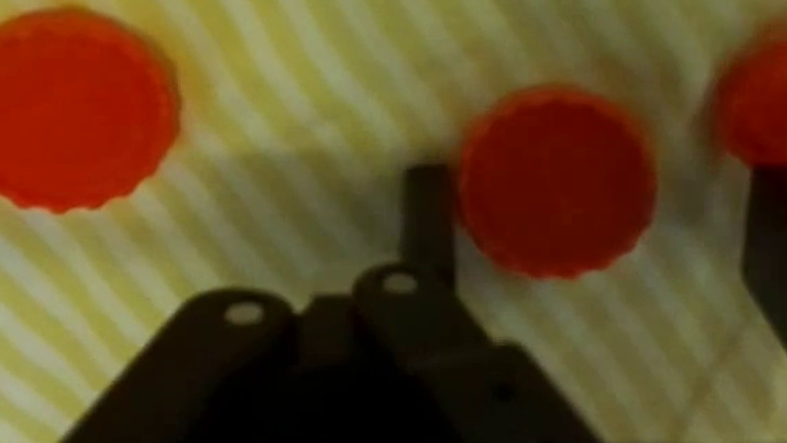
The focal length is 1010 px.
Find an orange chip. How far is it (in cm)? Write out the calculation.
Location: (556, 188)
Endpoints: (455, 181), (656, 181)
Apparent size = 656 - 455 = 201 px
Physical size ≈ 3.2 cm
Depth = focal length · physical size / apparent size = 1010 · 3.2 / 201 = 16.1 cm
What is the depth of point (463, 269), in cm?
16.9
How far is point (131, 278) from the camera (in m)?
0.167
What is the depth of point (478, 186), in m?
0.158
